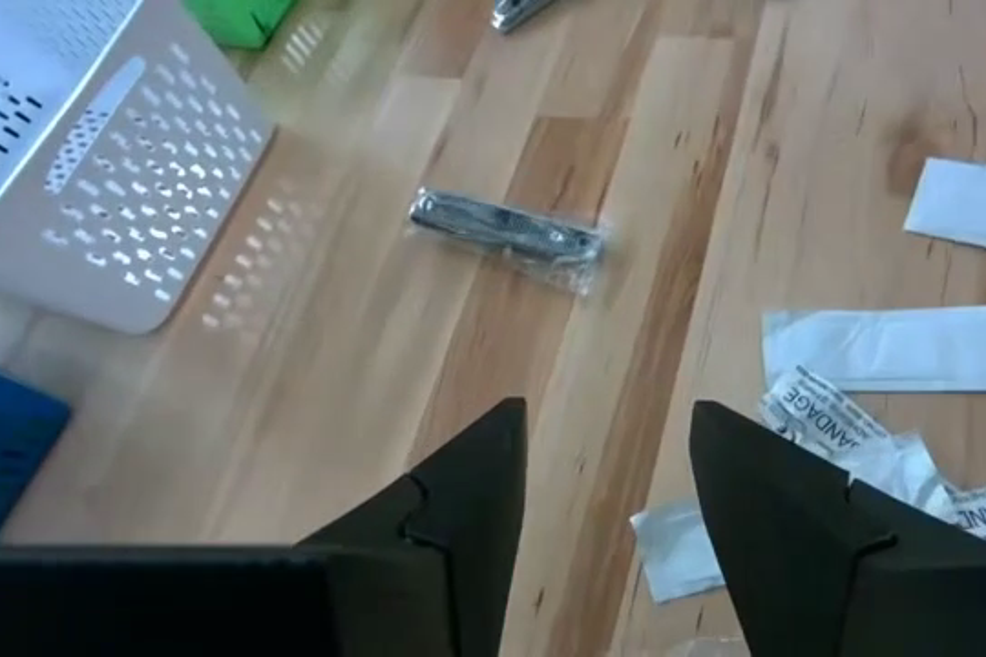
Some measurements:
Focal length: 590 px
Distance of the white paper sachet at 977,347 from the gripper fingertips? 14.3 centimeters
